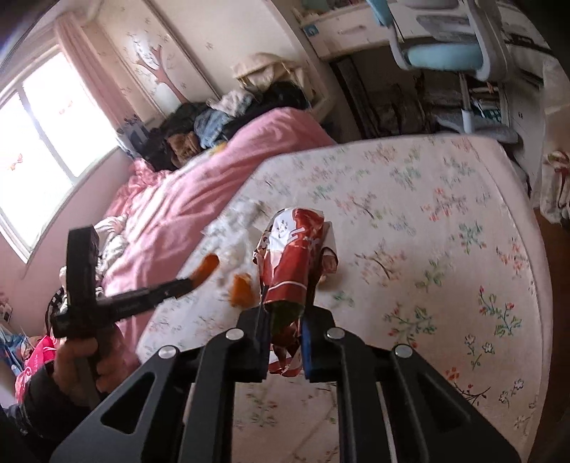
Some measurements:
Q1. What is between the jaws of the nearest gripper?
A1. A shiny red wrapper

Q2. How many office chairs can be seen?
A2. There is one office chair in view.

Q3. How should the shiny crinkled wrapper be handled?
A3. Grip it gently so that it doesn't get crushed or torn.

Q4. From where this photo was taken, how far away is the red snack wrapper seen at (294, 256)?
A4. ~103mm

